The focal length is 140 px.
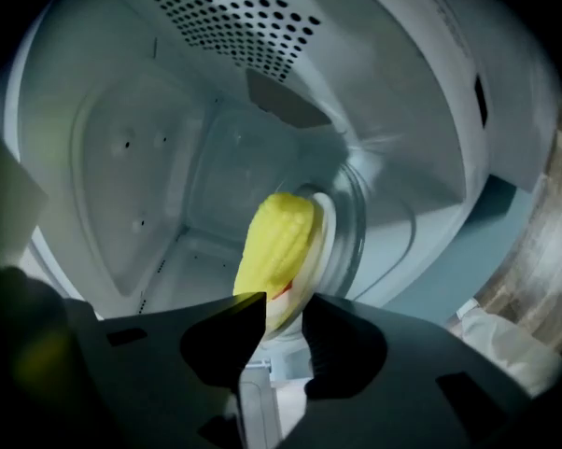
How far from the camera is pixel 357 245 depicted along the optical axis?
0.306 ft

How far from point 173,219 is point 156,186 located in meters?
0.100

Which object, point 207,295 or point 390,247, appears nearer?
point 390,247

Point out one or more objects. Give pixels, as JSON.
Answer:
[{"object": "microwave", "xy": [113, 194]}, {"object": "corn", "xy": [278, 245]}, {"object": "glass turntable", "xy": [357, 226]}]

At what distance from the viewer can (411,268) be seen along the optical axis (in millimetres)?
66

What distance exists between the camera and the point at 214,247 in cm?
30.3

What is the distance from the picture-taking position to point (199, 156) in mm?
227

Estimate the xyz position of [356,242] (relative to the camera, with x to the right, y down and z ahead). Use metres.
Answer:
(0.054, 0.013, 0.094)

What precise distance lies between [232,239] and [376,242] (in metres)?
0.307

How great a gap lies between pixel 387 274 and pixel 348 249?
0.032 meters

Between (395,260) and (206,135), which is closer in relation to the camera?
(395,260)

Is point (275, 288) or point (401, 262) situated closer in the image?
point (401, 262)

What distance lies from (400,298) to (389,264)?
0.043m

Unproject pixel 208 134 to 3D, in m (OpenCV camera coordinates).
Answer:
(-0.128, -0.159, 0.210)

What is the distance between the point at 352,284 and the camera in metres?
0.089

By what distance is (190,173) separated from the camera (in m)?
0.233

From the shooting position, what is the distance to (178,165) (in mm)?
191

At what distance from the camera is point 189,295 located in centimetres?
20.4
